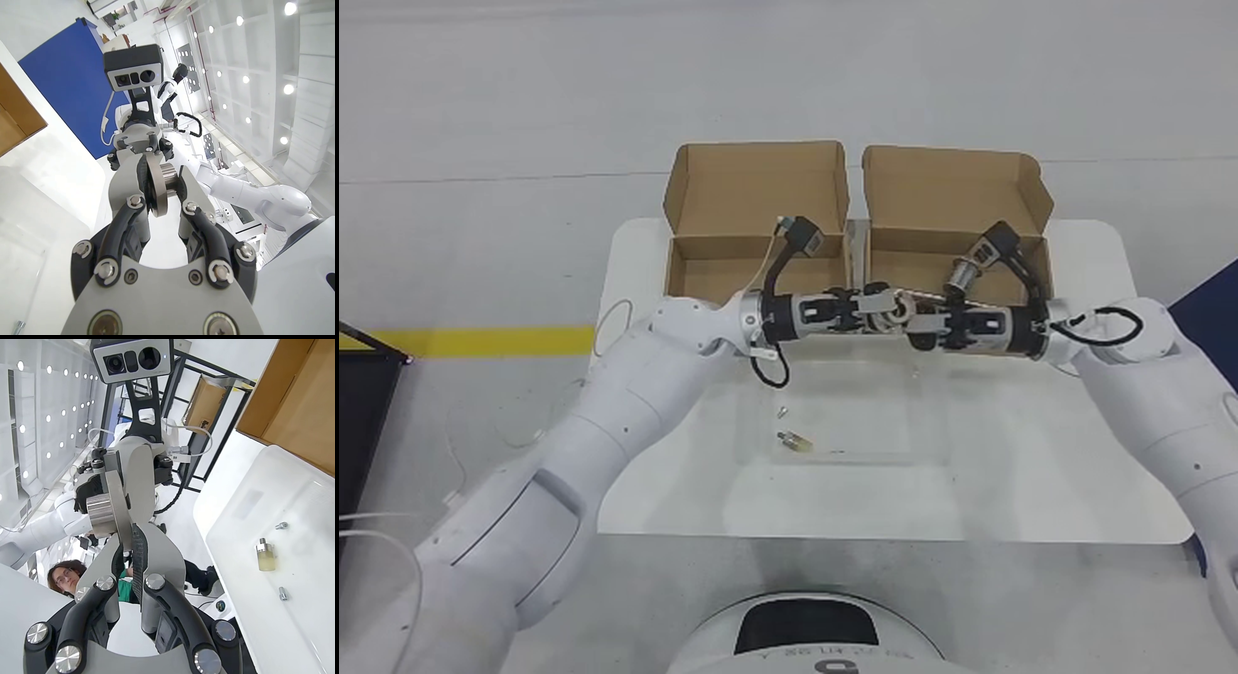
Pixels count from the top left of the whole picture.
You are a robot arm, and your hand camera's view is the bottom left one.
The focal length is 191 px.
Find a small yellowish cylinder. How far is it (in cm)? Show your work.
Position in the image: (265, 558)
Edge pixels: (263, 538), (268, 571)
Span in pixels = sqrt((268 - 263)^2 + (571 - 538)^2) = 33 px
Real span: about 6.0 cm
Depth = focal length * real span / span in pixels = 191 * 6.0 / 33 = 34.7 cm
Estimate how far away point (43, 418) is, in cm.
446.1
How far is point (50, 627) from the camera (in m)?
0.072
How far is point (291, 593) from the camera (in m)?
0.285
